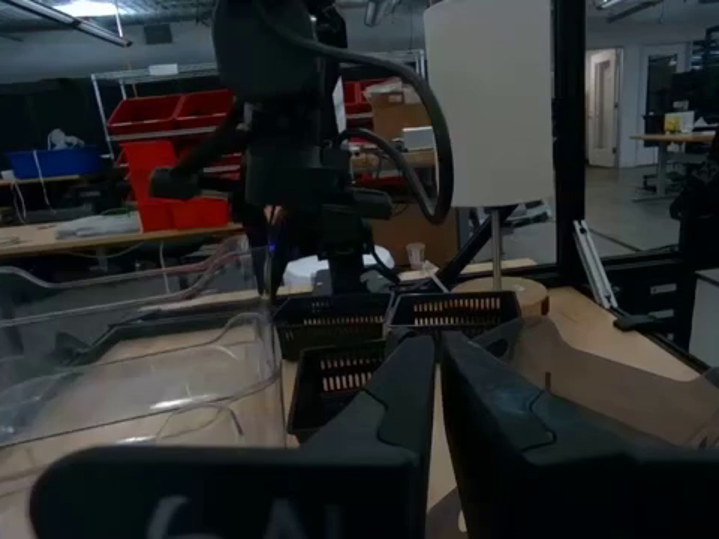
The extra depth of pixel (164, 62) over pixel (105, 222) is 2.0 m.
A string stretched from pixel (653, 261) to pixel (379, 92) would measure 2.2 m.
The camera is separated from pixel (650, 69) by 4.4 m.
